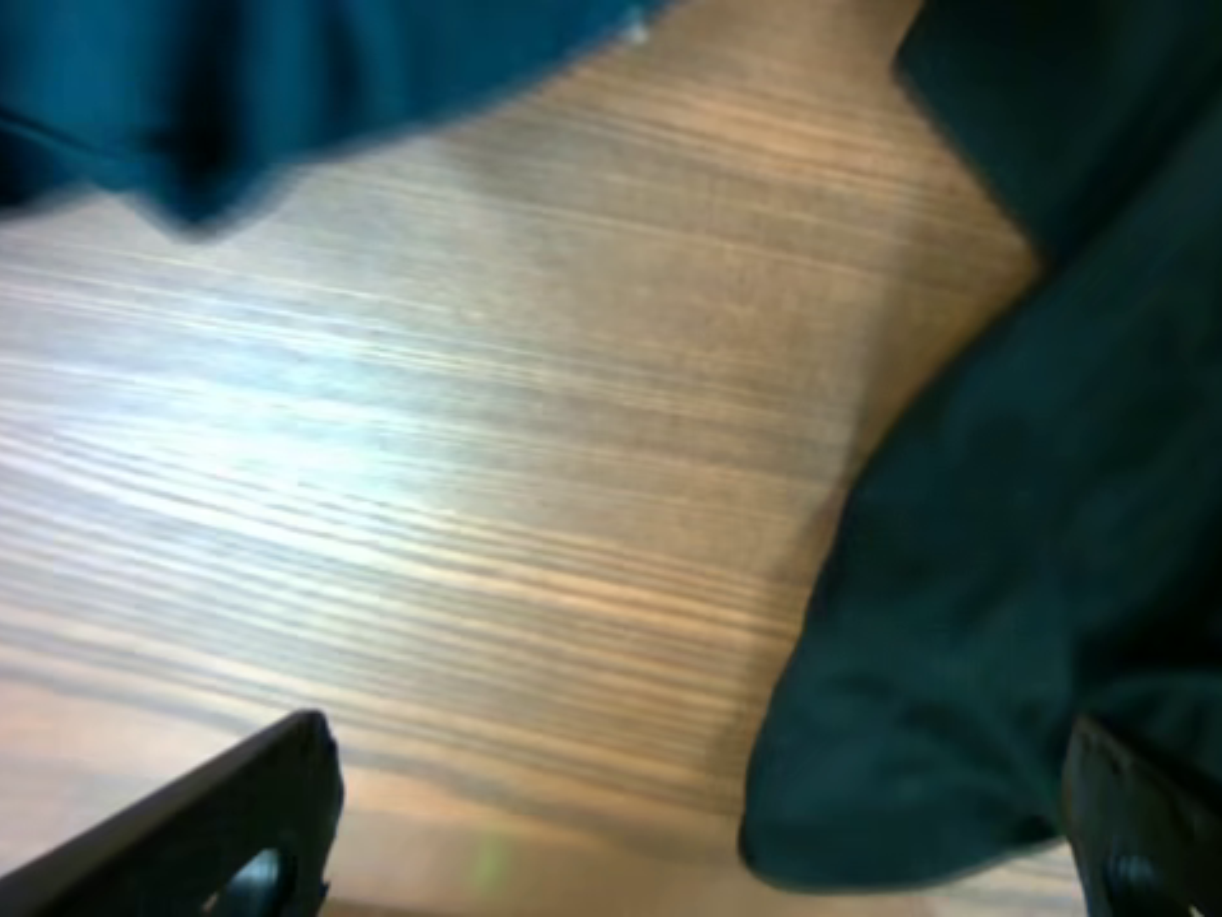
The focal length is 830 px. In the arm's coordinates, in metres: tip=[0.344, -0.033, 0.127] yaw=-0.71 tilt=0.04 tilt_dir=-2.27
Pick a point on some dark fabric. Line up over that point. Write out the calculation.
Dark fabric: pixel (1177, 538)
Where the gripper would land: (705, 327)
Offset right in the picture ≈ 0.149 m
Offset up in the picture ≈ -0.070 m
Picture right, in the arm's axes = (cos(yaw), sin(yaw)) = (cos(-0.71), sin(-0.71)) = (0.758, -0.652)
Picture up, in the arm's axes = (-sin(yaw), cos(yaw)) = (0.652, 0.758)
Move = offset right × picture right + offset up × picture up = 0.149 × (0.758, -0.652) + (-0.070) × (0.652, 0.758) = (0.067, -0.150) m
New position = tip + move = (0.344, -0.033) + (0.067, -0.150) = (0.411, -0.183) m
Length of the move = √(0.067² + (-0.150)²) = 0.164 m
Lined up to begin with (within 0.02 m)? 0.164 ≥ 0.02, so no
